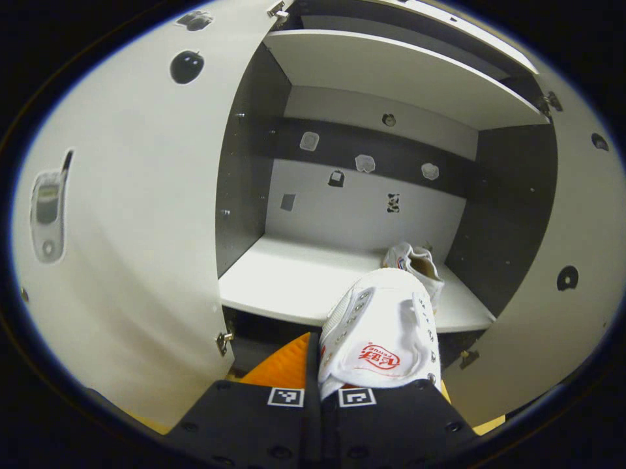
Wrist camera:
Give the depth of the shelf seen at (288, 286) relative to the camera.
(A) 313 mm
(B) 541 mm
A

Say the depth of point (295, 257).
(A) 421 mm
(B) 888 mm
A

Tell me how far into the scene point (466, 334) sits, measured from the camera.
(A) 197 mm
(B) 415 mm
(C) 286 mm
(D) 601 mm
C

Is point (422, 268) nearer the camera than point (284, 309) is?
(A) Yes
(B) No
B

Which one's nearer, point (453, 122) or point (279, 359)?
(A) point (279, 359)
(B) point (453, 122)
A

